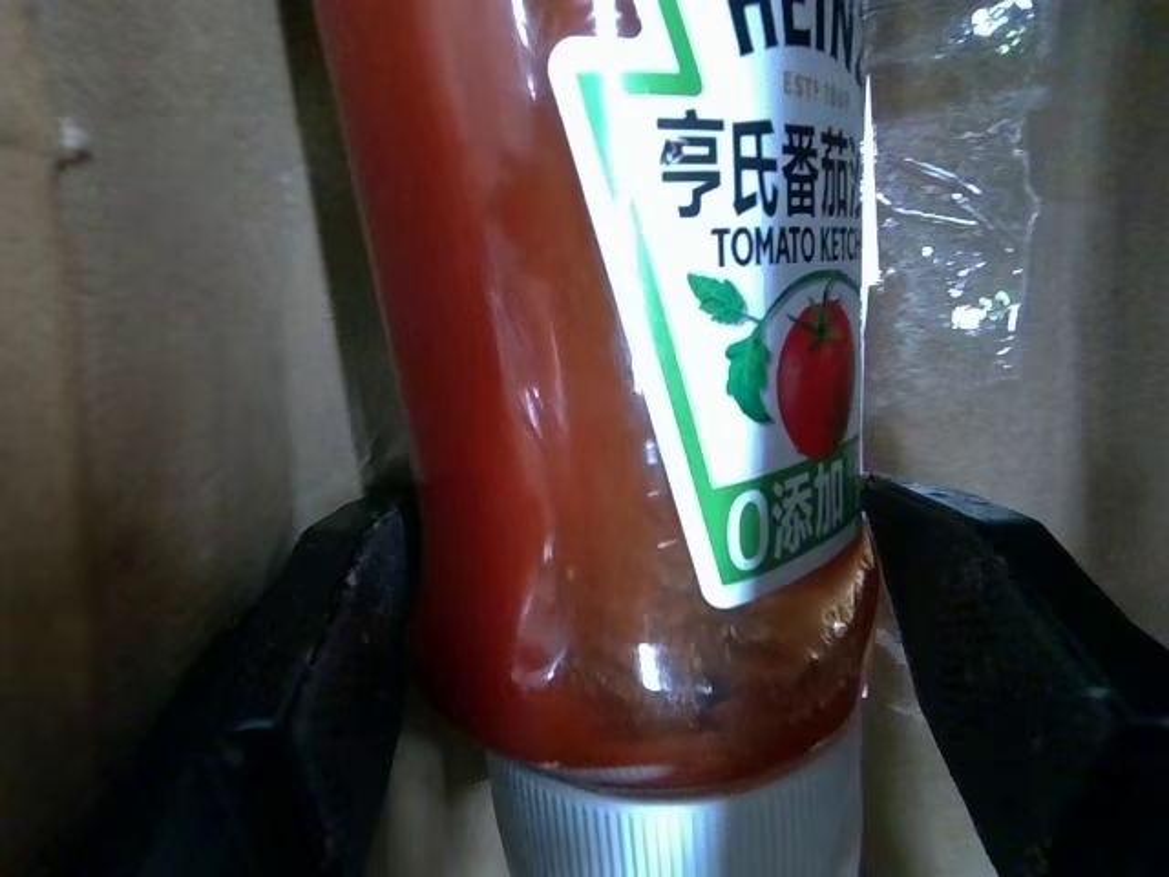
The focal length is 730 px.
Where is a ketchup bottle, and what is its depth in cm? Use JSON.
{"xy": [621, 368], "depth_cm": 7.1}
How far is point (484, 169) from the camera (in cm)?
6.9
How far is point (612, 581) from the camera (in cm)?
7.7
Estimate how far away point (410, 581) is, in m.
0.088
